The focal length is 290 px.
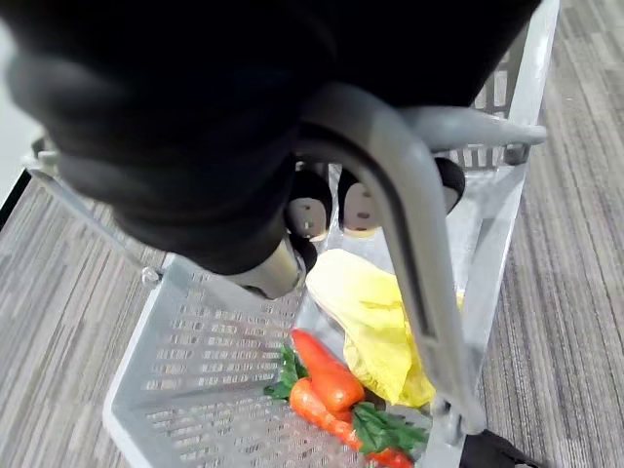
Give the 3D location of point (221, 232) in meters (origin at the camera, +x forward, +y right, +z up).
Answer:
(0.070, -0.020, 0.003)

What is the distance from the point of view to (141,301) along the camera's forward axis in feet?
2.61

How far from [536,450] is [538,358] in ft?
0.42

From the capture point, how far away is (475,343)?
0.17m

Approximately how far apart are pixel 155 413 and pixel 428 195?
0.31 meters

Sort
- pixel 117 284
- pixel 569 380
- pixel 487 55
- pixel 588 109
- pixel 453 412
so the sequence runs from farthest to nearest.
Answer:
1. pixel 117 284
2. pixel 588 109
3. pixel 569 380
4. pixel 453 412
5. pixel 487 55

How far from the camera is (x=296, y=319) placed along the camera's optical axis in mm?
475

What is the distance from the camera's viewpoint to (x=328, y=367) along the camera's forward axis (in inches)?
14.90

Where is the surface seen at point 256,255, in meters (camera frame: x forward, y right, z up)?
(0.082, -0.013, -0.003)

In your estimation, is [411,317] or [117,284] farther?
[117,284]

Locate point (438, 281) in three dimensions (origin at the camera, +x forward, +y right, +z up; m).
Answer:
(0.069, 0.031, -0.009)

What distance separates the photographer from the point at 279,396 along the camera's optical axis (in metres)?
0.39

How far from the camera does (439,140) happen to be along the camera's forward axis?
0.248ft

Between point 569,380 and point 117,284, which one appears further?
point 117,284

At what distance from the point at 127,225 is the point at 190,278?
0.26 metres

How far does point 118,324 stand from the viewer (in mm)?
789

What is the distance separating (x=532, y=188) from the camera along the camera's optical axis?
0.58m

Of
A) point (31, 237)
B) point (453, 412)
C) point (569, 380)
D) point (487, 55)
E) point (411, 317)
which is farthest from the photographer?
point (31, 237)

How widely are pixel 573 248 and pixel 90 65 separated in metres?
0.68

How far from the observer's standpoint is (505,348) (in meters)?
0.47

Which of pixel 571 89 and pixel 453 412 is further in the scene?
pixel 571 89

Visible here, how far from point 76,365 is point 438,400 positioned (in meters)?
0.94

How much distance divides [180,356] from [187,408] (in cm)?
5.1
